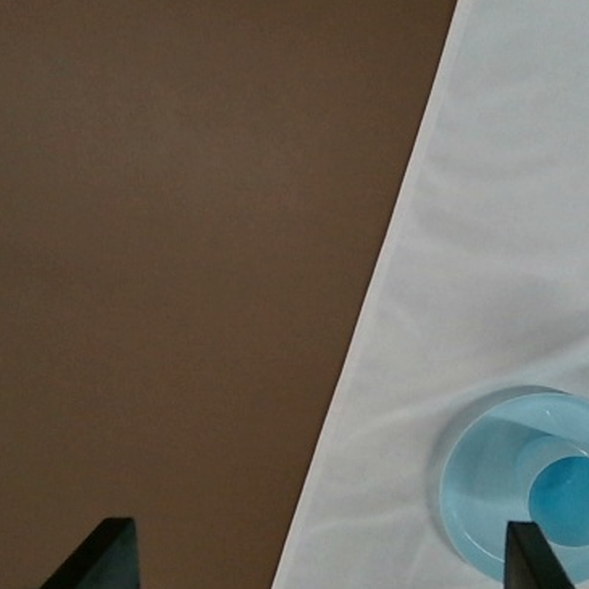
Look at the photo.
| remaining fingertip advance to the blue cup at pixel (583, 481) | 35cm. |
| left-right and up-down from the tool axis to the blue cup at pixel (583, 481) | Right: 20cm; down: 10cm. |
